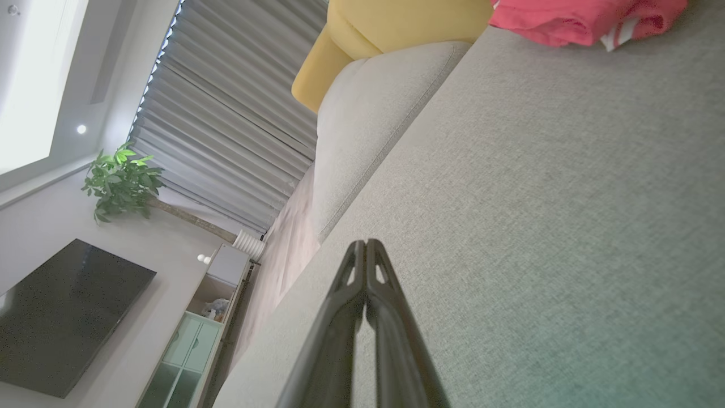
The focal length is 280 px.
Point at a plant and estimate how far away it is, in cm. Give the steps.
Pixel: (122, 181)
Endpoints: (118, 148), (126, 214)
Size in pixels = √((126 - 118)² + (214 - 148)²) = 66 px
True size ≈ 68.7 cm
Depth = focal length · true size / size in pixels = 280 · 68.7 / 66 = 291.5 cm
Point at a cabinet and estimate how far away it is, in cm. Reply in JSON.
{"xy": [193, 345], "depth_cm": 205.1}
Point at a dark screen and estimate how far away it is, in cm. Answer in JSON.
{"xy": [62, 318], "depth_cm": 184.4}
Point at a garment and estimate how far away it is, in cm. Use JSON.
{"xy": [584, 20], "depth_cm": 15.1}
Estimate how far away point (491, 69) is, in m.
0.273
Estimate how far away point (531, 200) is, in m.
0.163
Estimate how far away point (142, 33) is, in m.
2.832
